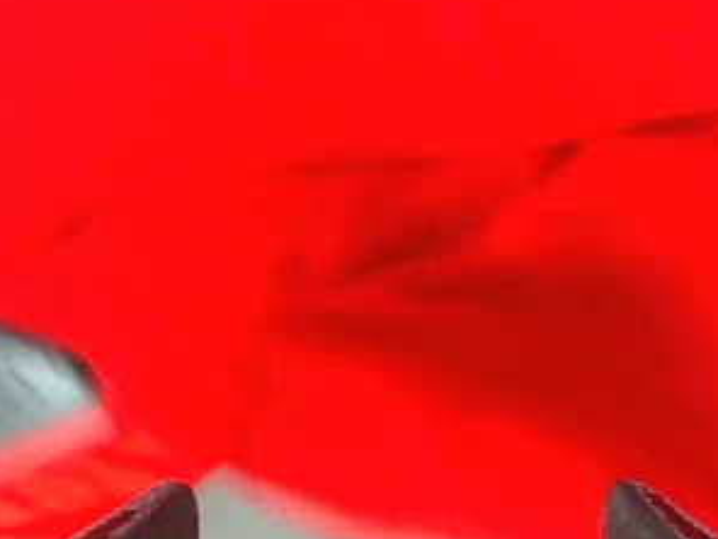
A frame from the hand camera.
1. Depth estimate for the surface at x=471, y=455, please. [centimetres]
28.3 centimetres.
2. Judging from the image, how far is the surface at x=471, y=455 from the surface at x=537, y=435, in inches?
0.9 inches.
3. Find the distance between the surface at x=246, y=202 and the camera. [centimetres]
30.2 centimetres.
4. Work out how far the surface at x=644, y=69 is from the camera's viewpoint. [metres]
0.240 metres.
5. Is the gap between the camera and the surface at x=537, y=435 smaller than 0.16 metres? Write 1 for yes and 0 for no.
0
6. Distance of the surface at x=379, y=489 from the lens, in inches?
11.8 inches.
